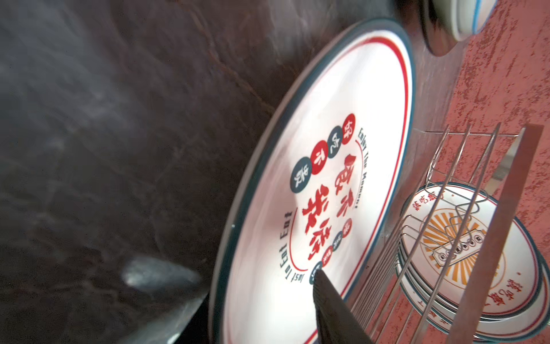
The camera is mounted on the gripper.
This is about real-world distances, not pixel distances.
Distance, the spot at (x=215, y=80) to the spot at (x=348, y=51)? 2.1 inches.
Work out which of the spot at (x=126, y=134) and the spot at (x=348, y=51) is closer to the camera. The spot at (x=126, y=134).
Need depth of the spot at (x=289, y=265) from the camera. 4.8 inches.
What is the distance between the camera and the spot at (x=161, y=192)? 2.5 inches.
What distance separates the spot at (x=310, y=288) from the camera? 6.0 inches.
What's the distance to the spot at (x=290, y=320) from the camera position? 5.4 inches.
how about the spot at (x=215, y=80), is it farther than 3.9 inches from the camera No.
